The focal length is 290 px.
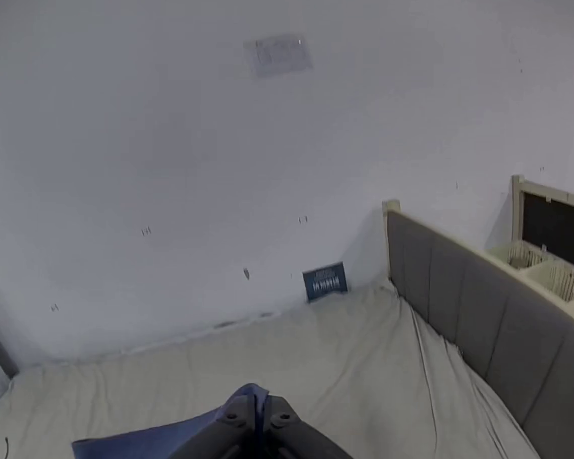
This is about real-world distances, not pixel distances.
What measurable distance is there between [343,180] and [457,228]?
0.635 metres

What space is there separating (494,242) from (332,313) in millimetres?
1021

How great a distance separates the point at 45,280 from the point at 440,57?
206.2cm

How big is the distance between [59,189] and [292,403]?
1.192 metres

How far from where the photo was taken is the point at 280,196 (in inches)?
43.04

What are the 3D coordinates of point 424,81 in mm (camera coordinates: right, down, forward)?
(589, -650, 1053)

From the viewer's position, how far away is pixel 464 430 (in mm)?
435

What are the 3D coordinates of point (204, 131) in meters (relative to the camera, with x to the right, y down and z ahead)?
(-0.294, -0.368, 0.995)

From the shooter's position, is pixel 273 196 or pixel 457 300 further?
pixel 273 196

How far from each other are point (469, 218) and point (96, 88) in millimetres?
1724

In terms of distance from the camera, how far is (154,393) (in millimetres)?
762

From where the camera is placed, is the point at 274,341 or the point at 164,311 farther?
the point at 164,311

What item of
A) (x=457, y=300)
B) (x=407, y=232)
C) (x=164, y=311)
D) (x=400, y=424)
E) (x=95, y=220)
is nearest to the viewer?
(x=400, y=424)

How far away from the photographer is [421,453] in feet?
1.402

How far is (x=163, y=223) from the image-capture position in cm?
104.8

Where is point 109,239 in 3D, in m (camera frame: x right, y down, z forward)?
(-0.722, 0.021, 1.026)

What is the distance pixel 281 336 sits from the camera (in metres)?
0.961

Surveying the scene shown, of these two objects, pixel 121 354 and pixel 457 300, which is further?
pixel 121 354

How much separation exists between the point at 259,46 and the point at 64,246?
1.138 metres

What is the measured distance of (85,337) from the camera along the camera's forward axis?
3.597 feet

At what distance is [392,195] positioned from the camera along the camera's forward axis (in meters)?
1.153

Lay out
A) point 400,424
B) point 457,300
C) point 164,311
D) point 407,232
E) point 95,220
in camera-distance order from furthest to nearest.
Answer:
1. point 164,311
2. point 95,220
3. point 407,232
4. point 457,300
5. point 400,424

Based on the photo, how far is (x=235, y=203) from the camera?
1.073m
